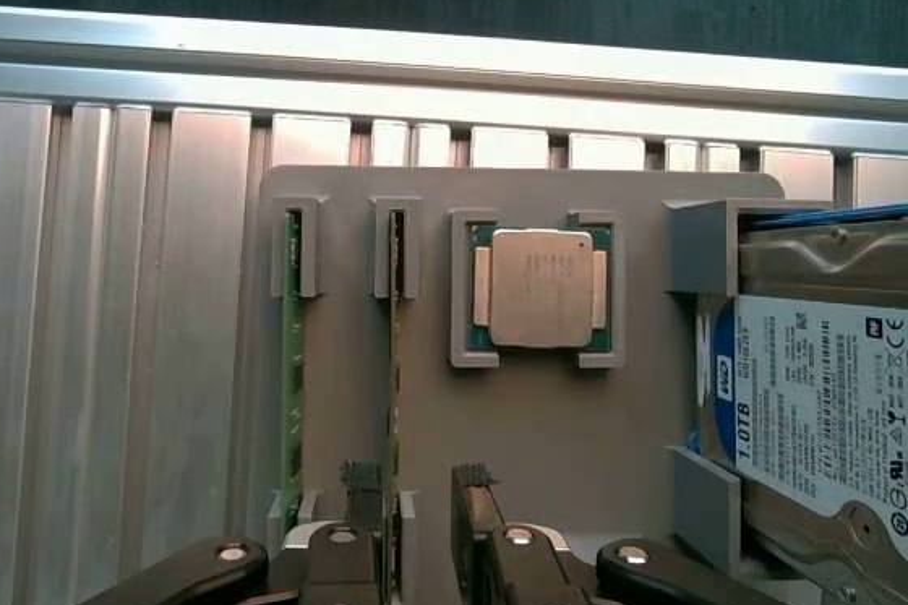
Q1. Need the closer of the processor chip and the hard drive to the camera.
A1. The hard drive.

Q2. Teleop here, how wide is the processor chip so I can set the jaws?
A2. Roughly 1.5 inches.

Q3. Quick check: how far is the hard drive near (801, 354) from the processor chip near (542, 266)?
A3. Roughly 3.3 inches.

